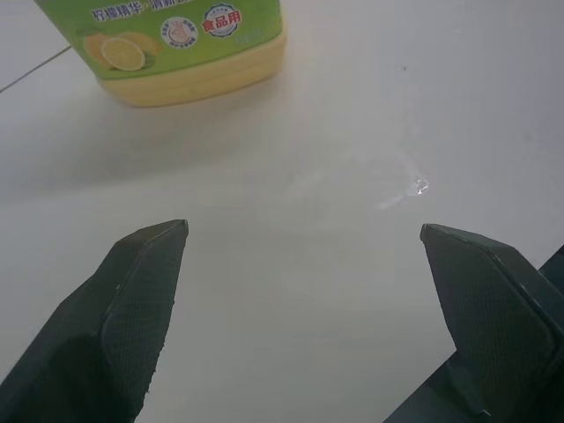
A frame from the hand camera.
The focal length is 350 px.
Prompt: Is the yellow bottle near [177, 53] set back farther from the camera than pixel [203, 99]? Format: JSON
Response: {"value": false}

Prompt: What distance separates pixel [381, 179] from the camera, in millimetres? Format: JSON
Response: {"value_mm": 225}

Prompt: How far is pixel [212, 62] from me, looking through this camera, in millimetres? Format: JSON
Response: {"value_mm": 234}

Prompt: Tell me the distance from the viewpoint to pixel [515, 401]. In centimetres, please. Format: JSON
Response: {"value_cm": 6.1}

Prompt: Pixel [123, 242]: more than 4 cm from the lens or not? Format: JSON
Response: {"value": true}

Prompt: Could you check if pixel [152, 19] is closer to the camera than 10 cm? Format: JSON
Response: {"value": false}

